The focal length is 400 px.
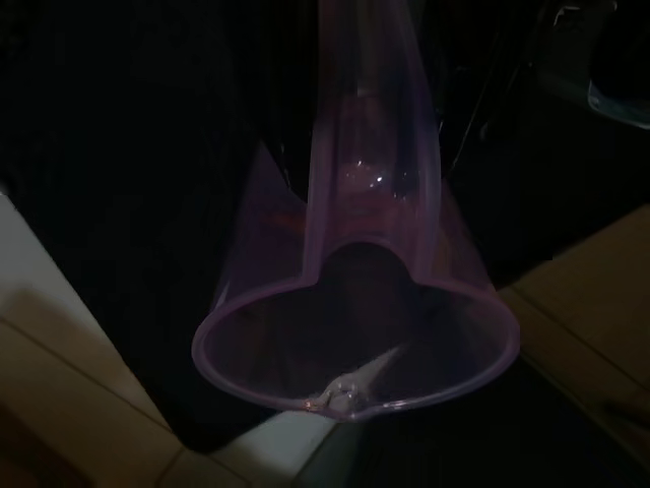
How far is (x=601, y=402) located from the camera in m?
0.83

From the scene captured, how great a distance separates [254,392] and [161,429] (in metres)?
0.78

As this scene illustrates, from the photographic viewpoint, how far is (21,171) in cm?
62.5

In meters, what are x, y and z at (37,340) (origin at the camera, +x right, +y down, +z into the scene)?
(-0.536, 0.164, 0.733)

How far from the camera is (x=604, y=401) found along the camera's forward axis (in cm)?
83.0

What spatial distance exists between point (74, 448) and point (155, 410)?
23.0 cm

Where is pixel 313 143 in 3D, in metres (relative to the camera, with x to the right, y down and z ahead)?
(-0.002, -0.022, 0.083)

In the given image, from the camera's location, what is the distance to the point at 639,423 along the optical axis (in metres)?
0.80

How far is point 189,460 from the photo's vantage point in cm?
78.1

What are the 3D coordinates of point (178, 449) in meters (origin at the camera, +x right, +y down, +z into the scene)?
(-0.290, 0.391, 0.780)

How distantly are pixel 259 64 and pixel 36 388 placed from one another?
0.96 m

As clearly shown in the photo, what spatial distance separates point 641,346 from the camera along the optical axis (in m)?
0.80

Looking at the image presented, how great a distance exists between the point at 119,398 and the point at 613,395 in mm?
1011

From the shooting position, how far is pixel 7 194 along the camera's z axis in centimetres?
63.1

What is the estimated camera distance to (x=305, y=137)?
0.07 meters

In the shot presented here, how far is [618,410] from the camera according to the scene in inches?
32.72
